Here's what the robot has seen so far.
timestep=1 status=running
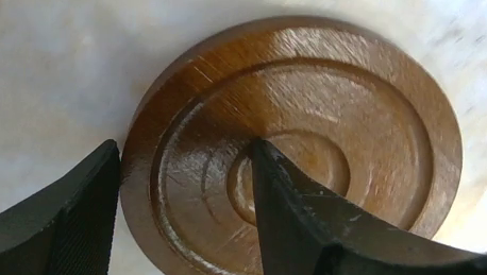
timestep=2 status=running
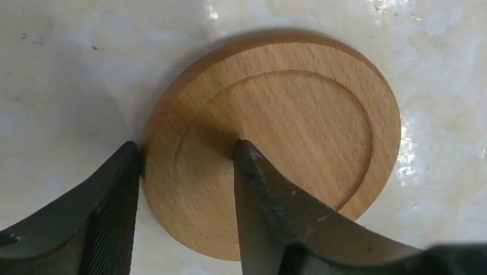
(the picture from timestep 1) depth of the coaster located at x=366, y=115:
15 cm
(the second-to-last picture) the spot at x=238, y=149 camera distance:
15 cm
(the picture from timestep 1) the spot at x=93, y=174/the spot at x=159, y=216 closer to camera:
The spot at x=93, y=174
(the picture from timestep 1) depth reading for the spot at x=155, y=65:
14 cm
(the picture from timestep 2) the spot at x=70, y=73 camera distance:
13 cm
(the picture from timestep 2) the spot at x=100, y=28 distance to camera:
13 cm
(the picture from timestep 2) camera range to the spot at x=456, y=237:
21 cm
